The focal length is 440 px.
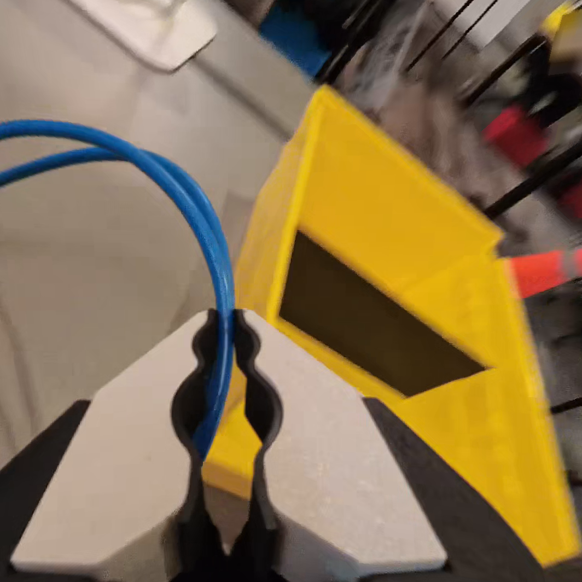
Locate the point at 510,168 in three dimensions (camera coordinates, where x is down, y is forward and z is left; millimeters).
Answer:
(-958, 4212, -1774)

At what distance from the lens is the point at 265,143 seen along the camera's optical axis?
0.50m

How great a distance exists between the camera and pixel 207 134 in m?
0.44

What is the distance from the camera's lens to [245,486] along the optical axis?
0.22m

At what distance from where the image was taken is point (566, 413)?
231.2 cm

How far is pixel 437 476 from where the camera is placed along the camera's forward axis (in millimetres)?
77

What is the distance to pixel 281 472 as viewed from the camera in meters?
0.07

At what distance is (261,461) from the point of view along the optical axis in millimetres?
75

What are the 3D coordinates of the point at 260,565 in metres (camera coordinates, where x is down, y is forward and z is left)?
(0.151, 0.220, 0.017)

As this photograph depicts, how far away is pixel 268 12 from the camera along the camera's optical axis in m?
2.04

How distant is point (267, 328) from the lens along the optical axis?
12.1cm

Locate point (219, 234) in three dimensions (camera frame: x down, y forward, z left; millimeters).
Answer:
(-17, 151, 26)
